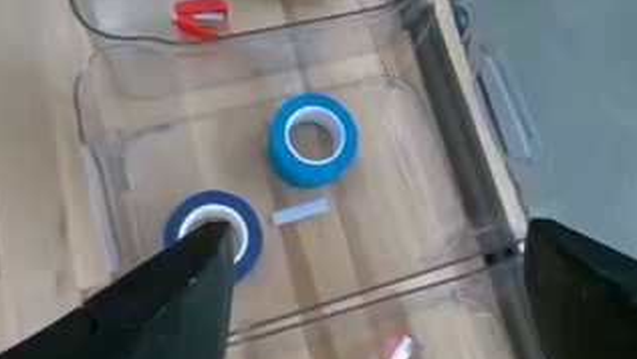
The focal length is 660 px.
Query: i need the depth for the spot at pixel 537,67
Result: approximately 159.4 cm
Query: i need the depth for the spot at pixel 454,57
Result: approximately 50.0 cm
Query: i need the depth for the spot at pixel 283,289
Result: approximately 44.6 cm
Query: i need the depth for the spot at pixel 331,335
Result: approximately 44.3 cm
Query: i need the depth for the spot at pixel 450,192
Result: approximately 48.9 cm
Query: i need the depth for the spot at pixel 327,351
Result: approximately 44.0 cm
